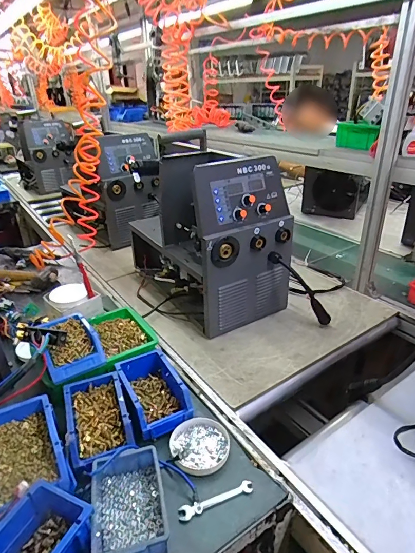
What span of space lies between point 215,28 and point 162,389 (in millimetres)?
1093

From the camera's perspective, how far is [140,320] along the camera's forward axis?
2.919 ft

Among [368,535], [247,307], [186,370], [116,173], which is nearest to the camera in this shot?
[368,535]

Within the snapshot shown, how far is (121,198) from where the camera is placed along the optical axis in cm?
138.7

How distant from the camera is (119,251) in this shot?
142.9 centimetres

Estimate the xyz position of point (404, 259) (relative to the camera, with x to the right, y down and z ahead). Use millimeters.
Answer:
(720, -63, 1340)

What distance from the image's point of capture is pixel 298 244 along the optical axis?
1447 millimetres

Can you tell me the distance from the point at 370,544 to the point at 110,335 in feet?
2.026

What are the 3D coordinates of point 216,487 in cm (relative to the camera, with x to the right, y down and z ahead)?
(1.4, 33.9, 58.9)

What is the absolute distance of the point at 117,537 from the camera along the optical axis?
20.36 inches

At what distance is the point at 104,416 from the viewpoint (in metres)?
0.668

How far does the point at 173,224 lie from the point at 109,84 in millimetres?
1362

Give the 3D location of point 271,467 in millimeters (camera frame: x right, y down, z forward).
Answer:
(111, 332, 639)

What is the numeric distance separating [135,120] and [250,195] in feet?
4.922

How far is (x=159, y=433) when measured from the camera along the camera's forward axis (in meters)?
0.659

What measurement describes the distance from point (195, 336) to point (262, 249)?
289mm

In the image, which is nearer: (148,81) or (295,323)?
(295,323)

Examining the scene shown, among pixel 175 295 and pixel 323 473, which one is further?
pixel 175 295

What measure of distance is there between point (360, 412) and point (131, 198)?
3.491 feet

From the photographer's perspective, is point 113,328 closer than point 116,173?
Yes

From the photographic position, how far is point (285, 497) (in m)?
0.564

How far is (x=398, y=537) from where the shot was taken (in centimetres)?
53.3

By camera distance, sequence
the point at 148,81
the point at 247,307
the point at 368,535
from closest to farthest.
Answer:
the point at 368,535, the point at 247,307, the point at 148,81
